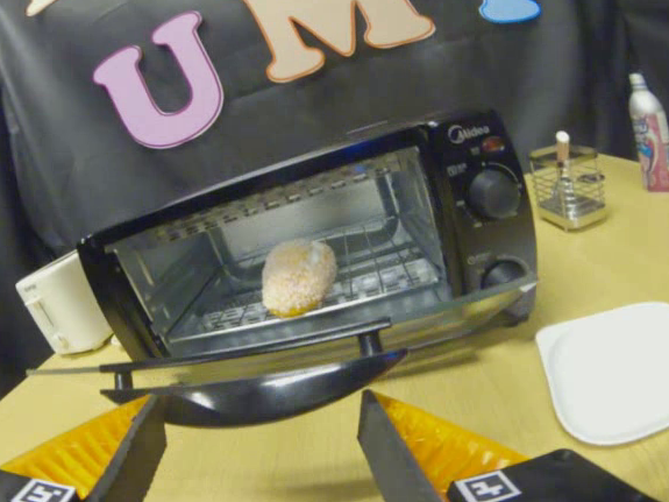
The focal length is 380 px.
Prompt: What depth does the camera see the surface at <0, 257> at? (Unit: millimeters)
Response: ~633mm

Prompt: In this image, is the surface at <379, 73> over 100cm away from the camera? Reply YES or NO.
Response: NO

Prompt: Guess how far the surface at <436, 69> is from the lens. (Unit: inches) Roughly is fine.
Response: ~25in

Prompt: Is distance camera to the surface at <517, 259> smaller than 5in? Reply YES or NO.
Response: NO

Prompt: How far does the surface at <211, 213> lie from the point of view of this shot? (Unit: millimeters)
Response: ~263mm

